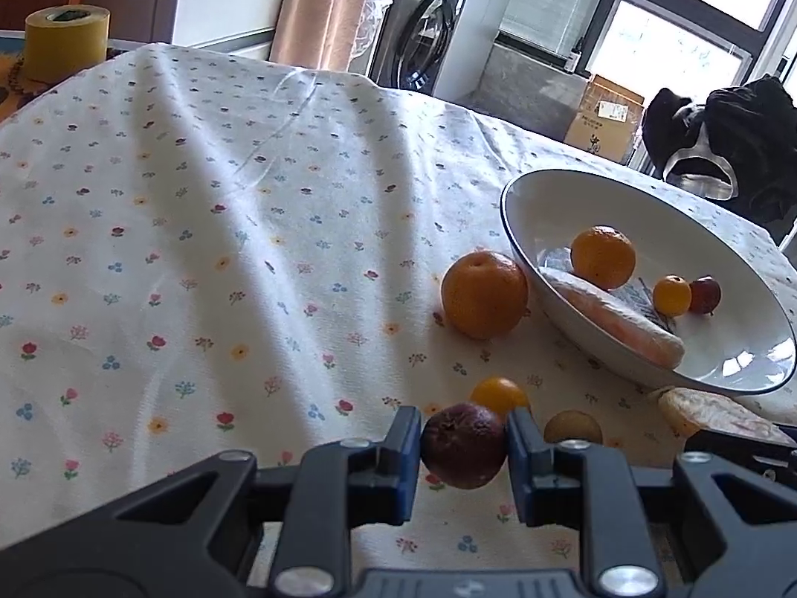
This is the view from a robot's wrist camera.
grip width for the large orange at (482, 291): 4.0 centimetres.
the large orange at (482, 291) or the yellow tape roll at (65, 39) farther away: The yellow tape roll.
